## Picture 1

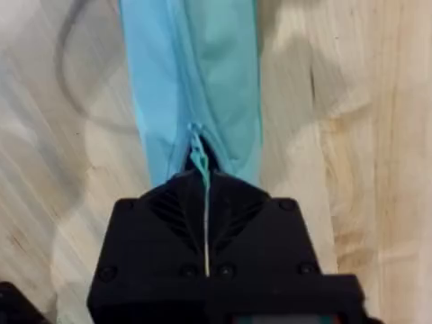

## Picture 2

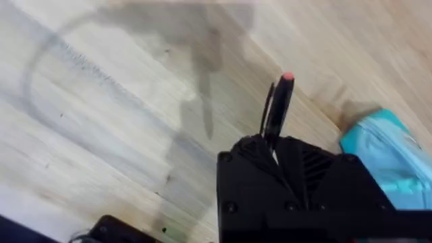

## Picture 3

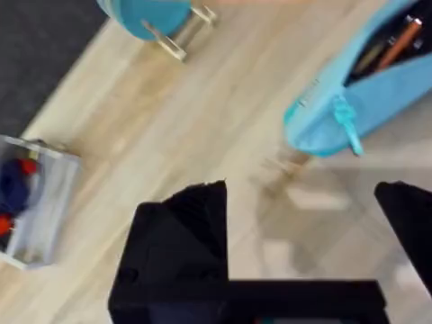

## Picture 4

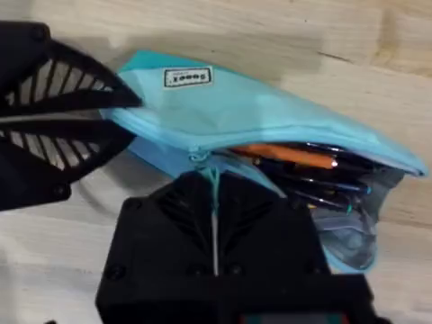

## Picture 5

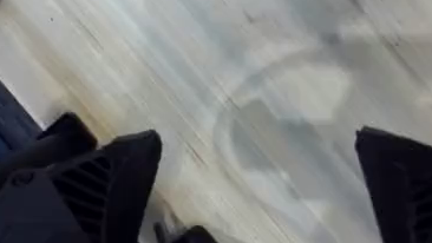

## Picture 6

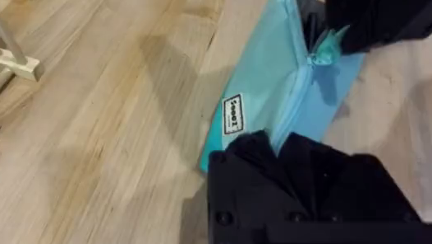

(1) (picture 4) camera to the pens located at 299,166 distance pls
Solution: 26.0 cm.
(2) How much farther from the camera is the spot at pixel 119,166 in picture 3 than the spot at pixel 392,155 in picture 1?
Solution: 19.6 cm.
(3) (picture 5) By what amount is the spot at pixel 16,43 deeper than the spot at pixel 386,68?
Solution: 8.6 cm.
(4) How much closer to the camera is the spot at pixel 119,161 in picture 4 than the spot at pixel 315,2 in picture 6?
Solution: 4.5 cm.
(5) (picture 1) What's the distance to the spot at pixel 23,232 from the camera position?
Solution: 34.9 cm.
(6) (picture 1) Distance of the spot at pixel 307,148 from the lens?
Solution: 30.5 cm.
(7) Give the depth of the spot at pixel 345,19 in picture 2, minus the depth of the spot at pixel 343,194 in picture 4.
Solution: 3.9 cm.
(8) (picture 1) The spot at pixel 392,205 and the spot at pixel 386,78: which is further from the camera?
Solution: The spot at pixel 392,205.
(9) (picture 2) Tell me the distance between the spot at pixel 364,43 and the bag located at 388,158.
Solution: 14.7 cm.
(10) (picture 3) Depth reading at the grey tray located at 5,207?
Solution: 51.9 cm.
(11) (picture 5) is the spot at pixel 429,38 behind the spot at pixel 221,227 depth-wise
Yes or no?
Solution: No.
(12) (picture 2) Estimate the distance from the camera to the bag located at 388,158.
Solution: 29.9 cm.
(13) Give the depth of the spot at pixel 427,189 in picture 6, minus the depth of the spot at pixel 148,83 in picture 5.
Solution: -13.4 cm.
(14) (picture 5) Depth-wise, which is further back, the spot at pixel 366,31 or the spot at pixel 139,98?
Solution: The spot at pixel 139,98.
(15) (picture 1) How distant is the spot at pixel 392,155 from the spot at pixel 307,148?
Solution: 8.1 cm.
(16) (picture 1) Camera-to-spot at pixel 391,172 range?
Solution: 32.4 cm.
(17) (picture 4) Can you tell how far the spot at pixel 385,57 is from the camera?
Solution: 28.1 cm.
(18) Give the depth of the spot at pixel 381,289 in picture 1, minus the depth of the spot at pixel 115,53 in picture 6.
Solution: 11.0 cm.
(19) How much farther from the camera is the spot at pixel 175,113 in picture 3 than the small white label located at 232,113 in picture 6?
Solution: 24.9 cm.
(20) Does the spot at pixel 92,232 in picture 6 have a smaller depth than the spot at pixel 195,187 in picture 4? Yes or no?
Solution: No.
